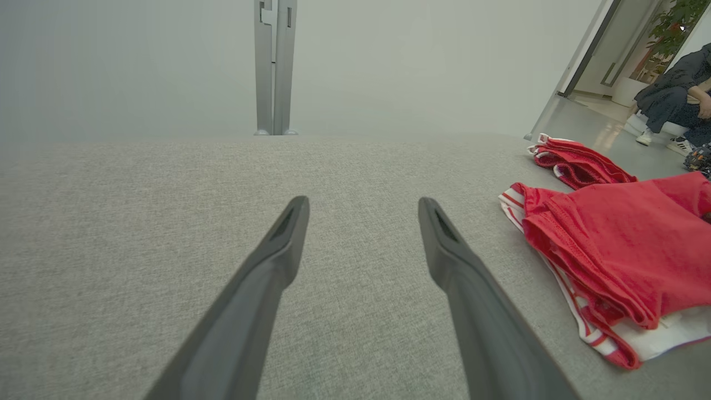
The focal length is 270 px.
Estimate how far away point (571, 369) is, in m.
0.167
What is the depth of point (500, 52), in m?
0.785
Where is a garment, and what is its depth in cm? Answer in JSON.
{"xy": [616, 244], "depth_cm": 21.9}
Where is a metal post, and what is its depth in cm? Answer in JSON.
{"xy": [275, 67], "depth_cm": 57.6}
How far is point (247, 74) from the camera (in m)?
0.562
